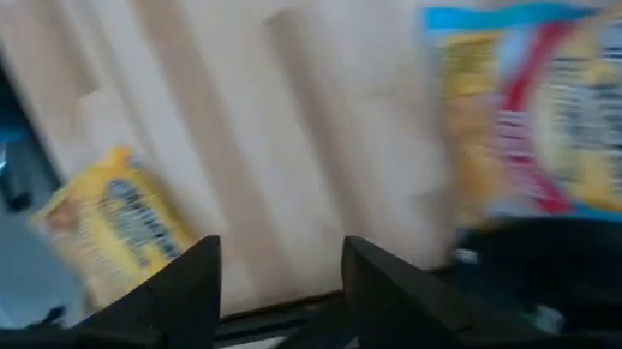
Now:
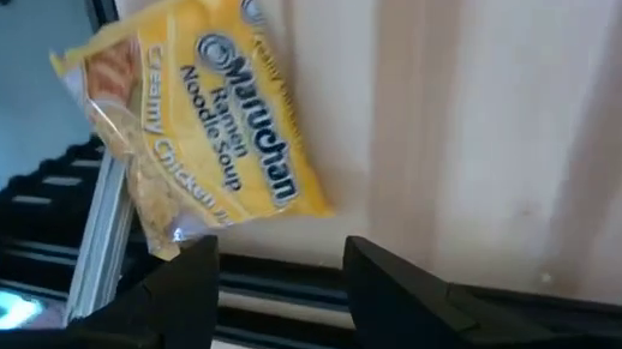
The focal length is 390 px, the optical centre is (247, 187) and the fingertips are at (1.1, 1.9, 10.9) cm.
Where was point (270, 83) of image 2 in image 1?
[152, 196]
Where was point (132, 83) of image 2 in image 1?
[74, 219]
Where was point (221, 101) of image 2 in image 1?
[125, 214]
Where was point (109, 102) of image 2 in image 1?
[63, 234]
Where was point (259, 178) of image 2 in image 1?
[159, 254]
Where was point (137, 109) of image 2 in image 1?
[79, 233]
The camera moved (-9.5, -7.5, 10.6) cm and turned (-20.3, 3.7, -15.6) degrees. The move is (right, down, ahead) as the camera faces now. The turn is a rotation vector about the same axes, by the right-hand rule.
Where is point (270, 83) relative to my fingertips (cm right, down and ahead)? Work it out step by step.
Same point in image 1: (152, 196)
Lens distortion: small
With the camera's turn undone = (152, 196) rotated by (20.3, -3.7, 15.6) degrees = (138, 20)
Shift in x = 138 - 270 = -132 px
Pixels from centre = 138 - 247 = -109 px
Depth = (focal length * move right - pixels from centre * move ahead) / shift = (390 * (-9.5) - (-109) * 10.6) / (-132) = (-3705 - (-1155.4)) / (-132) = -2549.6 / (-132) = 19.3 cm
Right of the camera = (x - centre x) * depth / focal length = (270 - 247) * 19.3 / 390 = 1.1 cm
Down from the camera = (y - centre y) * depth / focal length = (83 - 187) * 19.3 / 390 = -5.1 cm
From the fingertips = (right, down, depth) - fingertips = (1.1, -5.1, 19.3) - (1.1, 1.9, 10.9) = (0.0, -7.0, 8.4) cm
If I closed now, would that point be between the fingertips? no
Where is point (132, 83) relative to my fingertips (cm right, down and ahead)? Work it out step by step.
Same point in image 1: (74, 219)
Lens distortion: small
With the camera's turn undone = (74, 219) rotated by (20.3, -3.7, 15.6) degrees = (49, 21)
Shift in x = 49 - 132 = -83 px
Pixels from centre = 49 - 247 = -198 px
Depth = (focal length * move right - pixels from centre * move ahead) / shift = (390 * (-9.5) - (-198) * 10.6) / (-83) = (-3705 - (-2098.8)) / (-83) = -1606.2 / (-83) = 19.4 cm
Right of the camera = (x - centre x) * depth / focal length = (132 - 247) * 19.4 / 390 = -5.7 cm
Down from the camera = (y - centre y) * depth / focal length = (83 - 187) * 19.4 / 390 = -5.2 cm
From the fingertips = (right, down, depth) - fingertips = (-5.7, -5.2, 19.4) - (1.1, 1.9, 10.9) = (-6.8, -7.1, 8.5) cm
If I closed now, would that point be between the fingertips? no
